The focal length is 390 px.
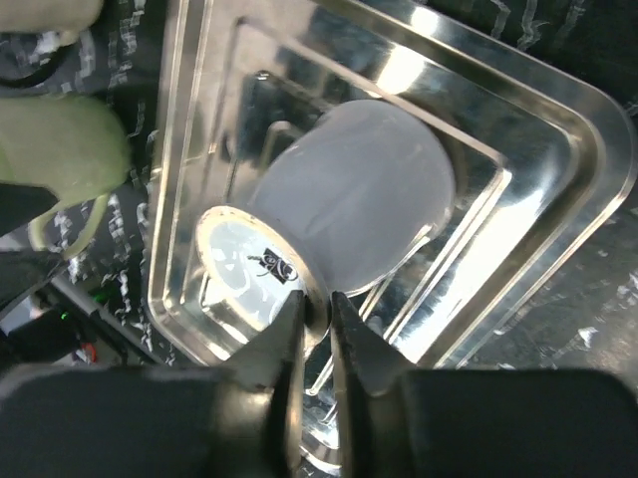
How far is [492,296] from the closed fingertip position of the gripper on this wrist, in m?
0.109

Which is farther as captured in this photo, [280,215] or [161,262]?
[161,262]

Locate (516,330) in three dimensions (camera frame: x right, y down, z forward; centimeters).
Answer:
(10.7, 4.8, 21.4)

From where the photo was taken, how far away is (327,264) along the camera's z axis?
0.135 metres

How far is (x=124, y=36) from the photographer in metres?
0.275

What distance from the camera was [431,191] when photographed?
0.180m

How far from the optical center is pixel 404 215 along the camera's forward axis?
162 mm

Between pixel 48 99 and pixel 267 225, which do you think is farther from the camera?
pixel 48 99

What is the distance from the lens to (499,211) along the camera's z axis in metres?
0.193

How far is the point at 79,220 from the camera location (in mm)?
414

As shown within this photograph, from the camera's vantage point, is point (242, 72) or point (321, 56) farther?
point (242, 72)

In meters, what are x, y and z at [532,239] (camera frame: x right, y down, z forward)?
(0.101, -0.002, 0.187)

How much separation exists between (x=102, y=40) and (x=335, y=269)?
0.911 ft

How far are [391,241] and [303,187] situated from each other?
4.2 centimetres

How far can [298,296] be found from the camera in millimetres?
131

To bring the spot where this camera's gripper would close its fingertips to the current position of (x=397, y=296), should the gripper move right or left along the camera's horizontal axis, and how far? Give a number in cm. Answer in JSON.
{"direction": "right", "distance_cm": 4.8}

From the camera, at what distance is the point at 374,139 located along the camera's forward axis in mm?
168

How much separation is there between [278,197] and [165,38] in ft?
0.621

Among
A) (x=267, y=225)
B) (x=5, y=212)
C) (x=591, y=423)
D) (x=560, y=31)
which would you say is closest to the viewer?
(x=591, y=423)

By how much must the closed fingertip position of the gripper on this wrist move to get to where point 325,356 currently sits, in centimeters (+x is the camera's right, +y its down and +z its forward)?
(0.4, 6.7, 15.1)

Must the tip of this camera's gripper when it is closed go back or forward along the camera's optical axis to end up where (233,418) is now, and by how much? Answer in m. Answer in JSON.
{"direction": "back", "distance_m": 0.102}

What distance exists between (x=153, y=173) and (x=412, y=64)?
22.8 cm

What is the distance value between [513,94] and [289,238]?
0.395 ft

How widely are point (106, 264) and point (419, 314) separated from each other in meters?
0.348

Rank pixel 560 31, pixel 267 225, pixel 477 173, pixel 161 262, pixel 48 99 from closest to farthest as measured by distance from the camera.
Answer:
pixel 267 225 < pixel 560 31 < pixel 477 173 < pixel 48 99 < pixel 161 262

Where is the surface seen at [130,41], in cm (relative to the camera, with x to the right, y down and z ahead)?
(-13.7, -14.4, 27.4)

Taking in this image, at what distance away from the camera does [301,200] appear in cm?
13.8
